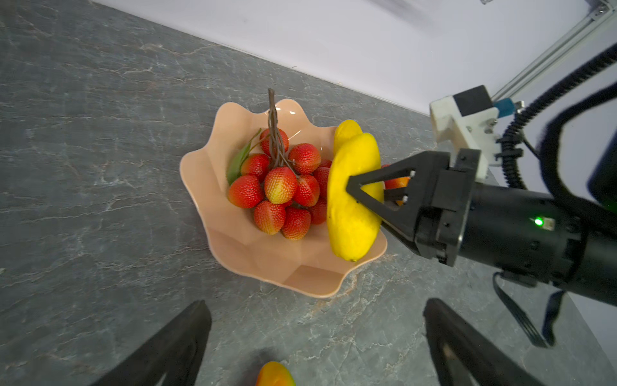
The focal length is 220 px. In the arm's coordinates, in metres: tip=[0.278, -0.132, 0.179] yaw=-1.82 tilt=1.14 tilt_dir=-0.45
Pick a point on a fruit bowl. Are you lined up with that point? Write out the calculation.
Fruit bowl: pixel (300, 266)
Spot straight below the gripper: (242, 342)
Error right in the picture ≈ 0.048 m
Error up in the picture ≈ 0.067 m
Picture right, in the arm's axes = (cos(yaw), sin(yaw)) = (cos(-1.82), sin(-1.82)) = (-0.247, -0.969)
Picture up, in the arm's axes = (-sin(yaw), cos(yaw)) = (0.969, -0.247)
Move = error right × picture right + error up × picture up = 0.048 × (-0.247, -0.969) + 0.067 × (0.969, -0.247) = (0.053, -0.063) m
Goal = tip + move = (0.278, -0.132) + (0.053, -0.063) = (0.331, -0.195) m
Distance to move = √(0.053² + (-0.063)²) = 0.082 m
Lined up (within 0.02 m)? 0.082 ≥ 0.02, so no
